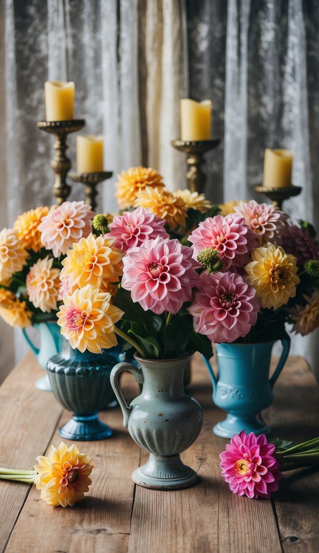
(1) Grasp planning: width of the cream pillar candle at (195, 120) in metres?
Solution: 0.06 m
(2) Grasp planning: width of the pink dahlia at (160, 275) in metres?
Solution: 0.11 m
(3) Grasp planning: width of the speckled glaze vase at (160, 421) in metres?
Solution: 0.13 m
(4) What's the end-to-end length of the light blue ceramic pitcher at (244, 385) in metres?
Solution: 0.18 m
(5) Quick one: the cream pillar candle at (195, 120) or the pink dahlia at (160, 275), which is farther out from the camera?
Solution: The cream pillar candle
